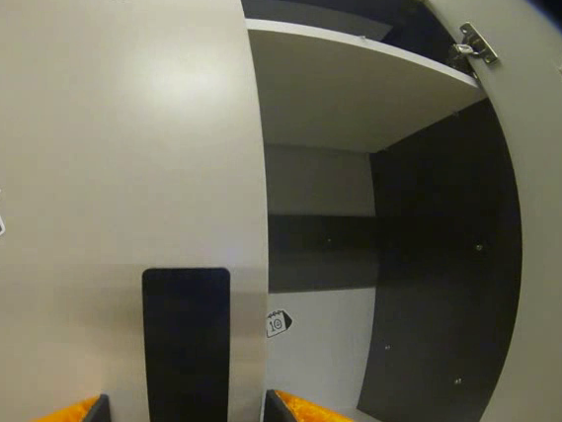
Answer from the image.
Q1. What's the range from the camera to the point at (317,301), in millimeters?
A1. 446 millimeters

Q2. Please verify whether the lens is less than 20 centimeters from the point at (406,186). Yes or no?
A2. no

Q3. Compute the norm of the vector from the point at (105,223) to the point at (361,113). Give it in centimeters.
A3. 31.1 centimeters

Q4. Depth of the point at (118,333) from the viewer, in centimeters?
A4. 11.2 centimeters

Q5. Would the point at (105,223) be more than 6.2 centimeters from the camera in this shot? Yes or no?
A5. yes

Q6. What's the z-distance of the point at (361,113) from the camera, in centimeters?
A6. 34.3 centimeters

